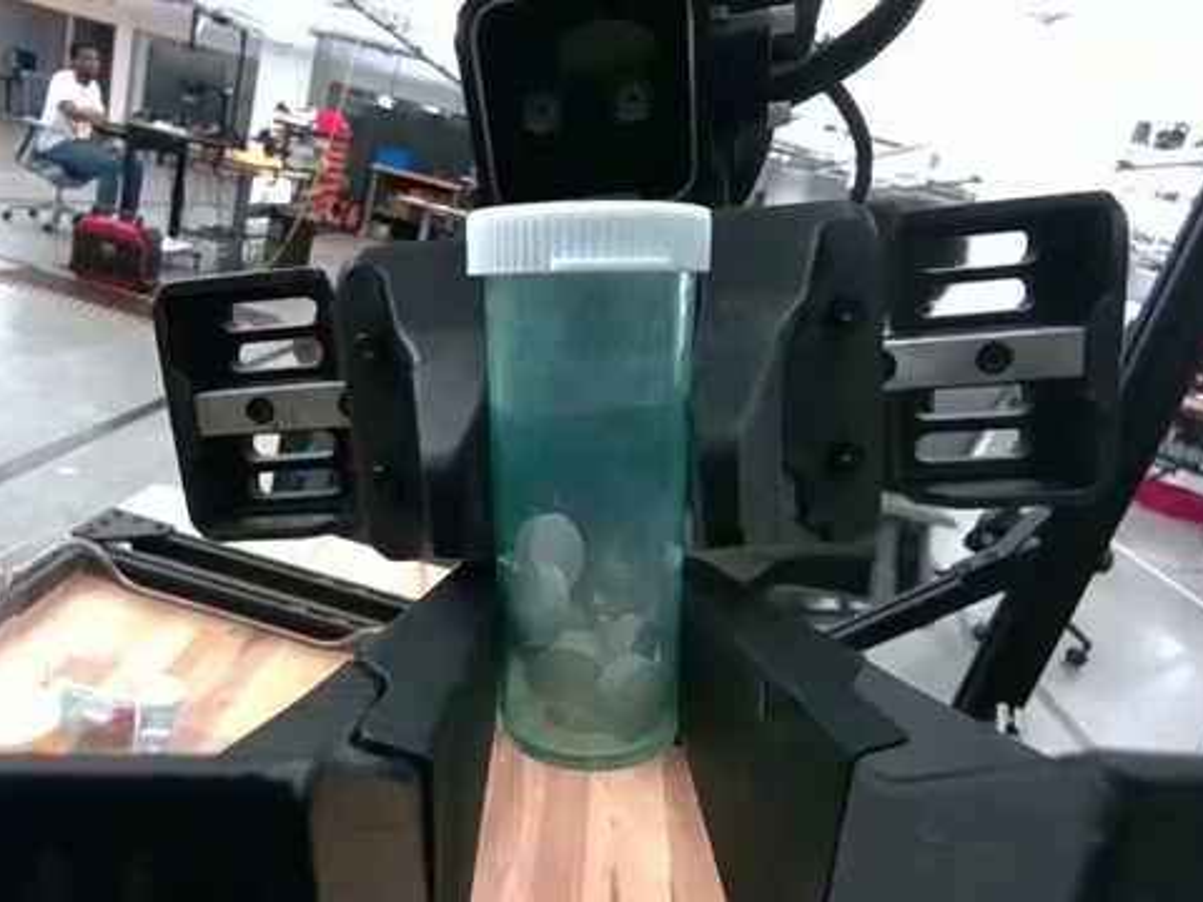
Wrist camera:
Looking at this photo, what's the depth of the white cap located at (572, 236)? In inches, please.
Approximately 3.3 inches
